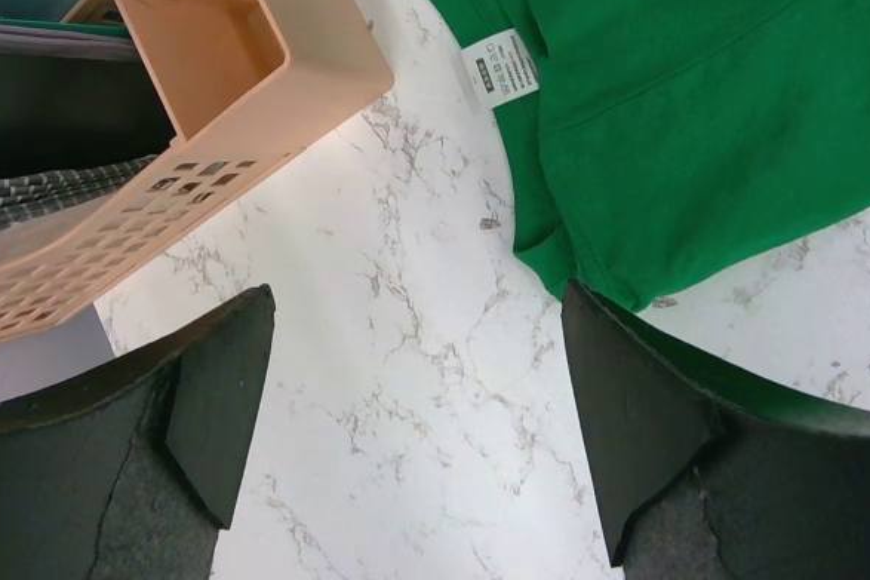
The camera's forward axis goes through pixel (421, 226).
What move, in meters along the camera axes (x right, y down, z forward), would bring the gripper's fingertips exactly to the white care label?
(0.037, -0.091, 0.115)
